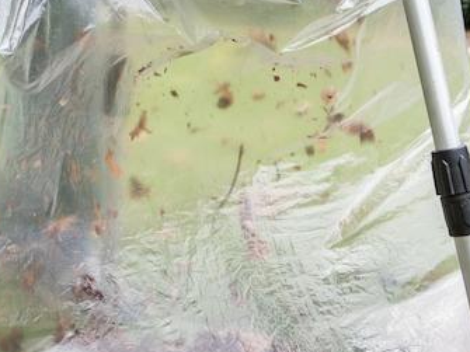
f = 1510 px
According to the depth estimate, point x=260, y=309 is 176 centimetres from the camera.
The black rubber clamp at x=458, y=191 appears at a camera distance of 145 centimetres.
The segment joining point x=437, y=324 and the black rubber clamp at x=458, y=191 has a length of 36 centimetres.
